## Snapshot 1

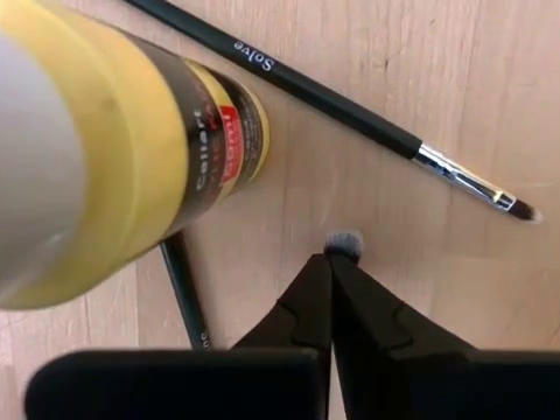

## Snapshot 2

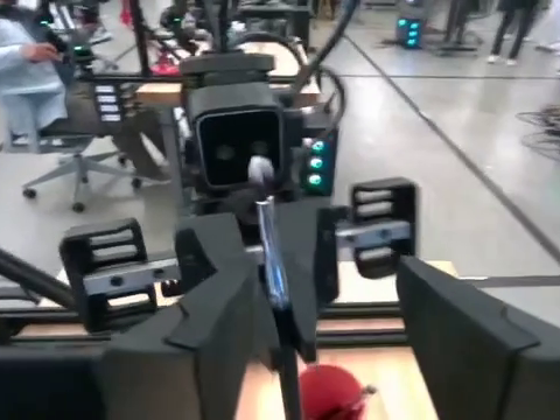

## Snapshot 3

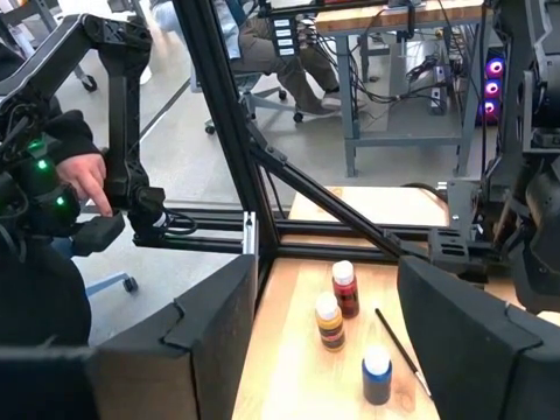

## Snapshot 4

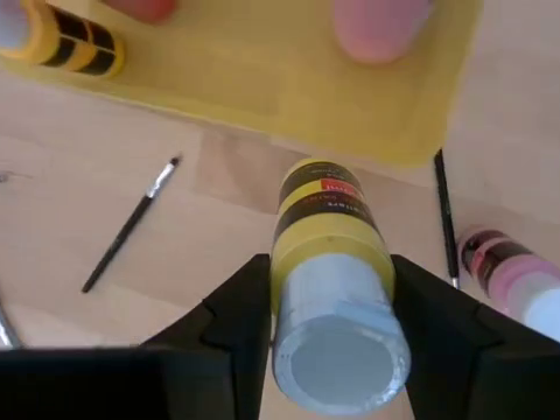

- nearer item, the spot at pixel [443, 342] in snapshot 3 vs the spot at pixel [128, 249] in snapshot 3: The spot at pixel [443, 342] in snapshot 3
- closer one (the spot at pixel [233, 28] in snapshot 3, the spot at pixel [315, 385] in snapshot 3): The spot at pixel [315, 385] in snapshot 3
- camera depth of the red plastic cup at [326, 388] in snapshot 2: 45.0 centimeters
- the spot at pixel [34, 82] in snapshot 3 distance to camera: 46.0 centimeters
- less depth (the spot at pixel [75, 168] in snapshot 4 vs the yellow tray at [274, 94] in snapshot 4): The yellow tray at [274, 94] in snapshot 4
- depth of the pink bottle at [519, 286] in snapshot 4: 17.0 centimeters
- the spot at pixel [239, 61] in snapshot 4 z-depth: 25.3 centimeters
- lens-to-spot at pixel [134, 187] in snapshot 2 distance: 251.8 centimeters
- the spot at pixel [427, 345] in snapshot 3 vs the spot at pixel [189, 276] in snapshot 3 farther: The spot at pixel [189, 276] in snapshot 3
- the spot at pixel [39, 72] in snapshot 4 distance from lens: 28.5 centimeters
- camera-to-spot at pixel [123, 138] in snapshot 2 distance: 230.2 centimeters
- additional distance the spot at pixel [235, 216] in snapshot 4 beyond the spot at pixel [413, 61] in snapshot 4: 4.6 centimeters
